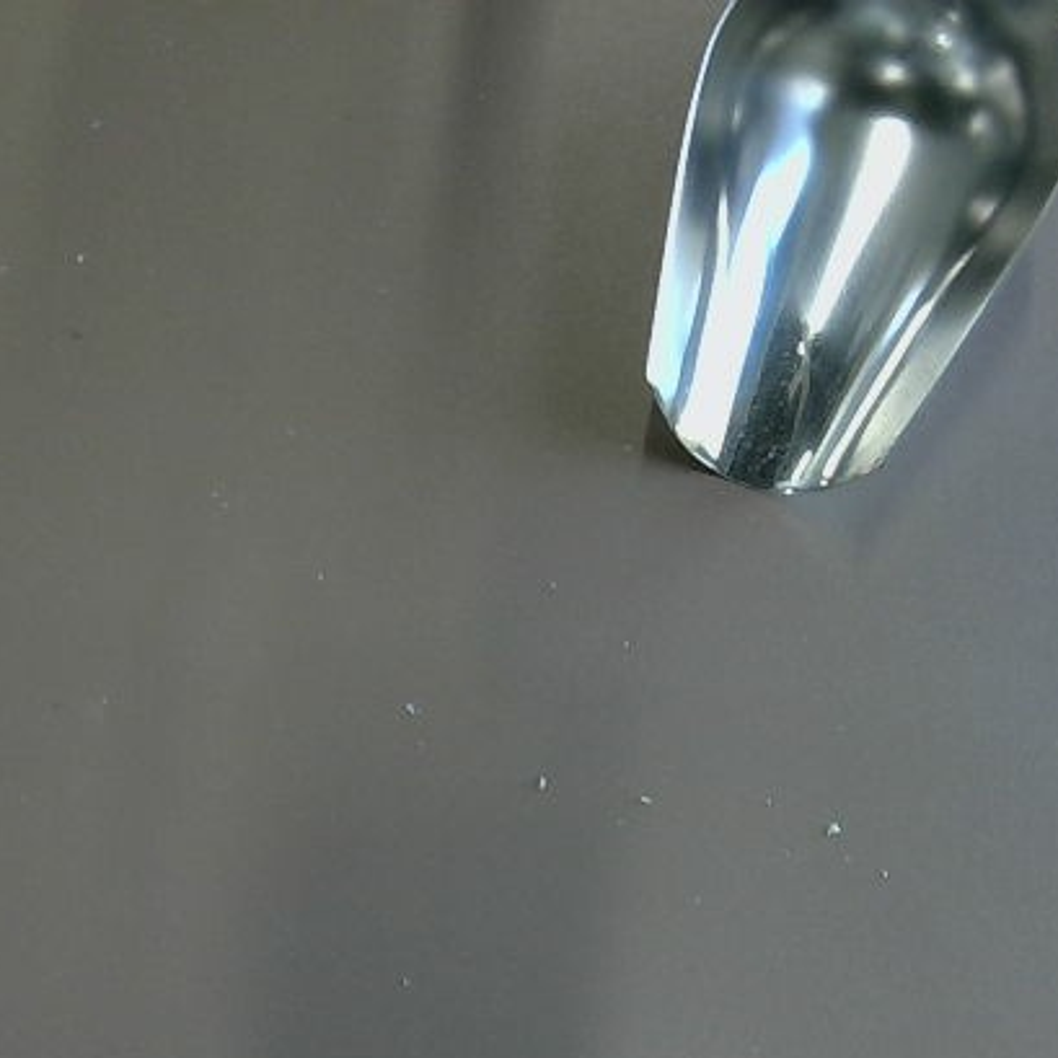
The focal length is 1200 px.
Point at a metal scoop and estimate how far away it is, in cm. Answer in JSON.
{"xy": [878, 143], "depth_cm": 32.0}
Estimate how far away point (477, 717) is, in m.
0.336
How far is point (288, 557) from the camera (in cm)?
34.4
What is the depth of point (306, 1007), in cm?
33.1
